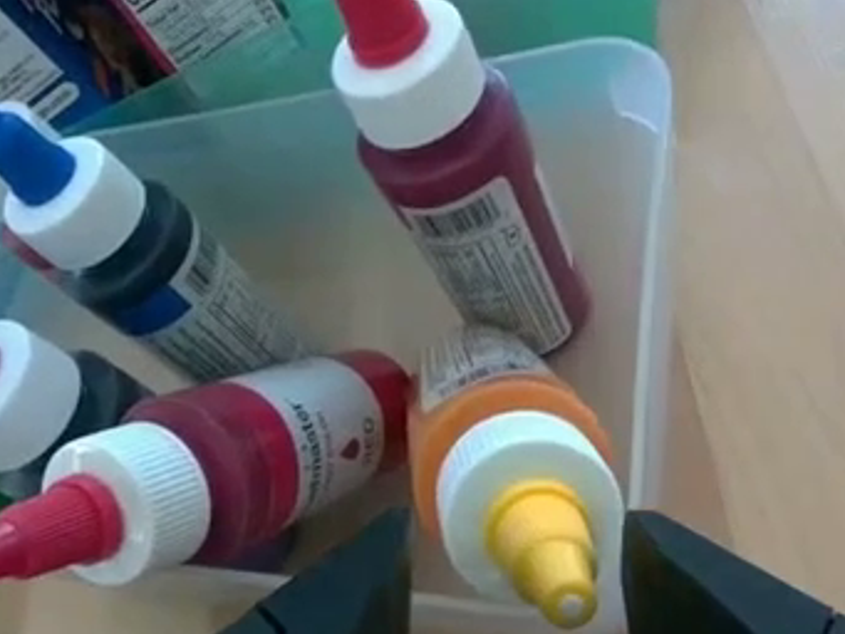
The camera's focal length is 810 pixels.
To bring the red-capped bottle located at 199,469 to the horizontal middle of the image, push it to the right.
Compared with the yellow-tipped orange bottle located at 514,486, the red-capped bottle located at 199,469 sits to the left in the photo.
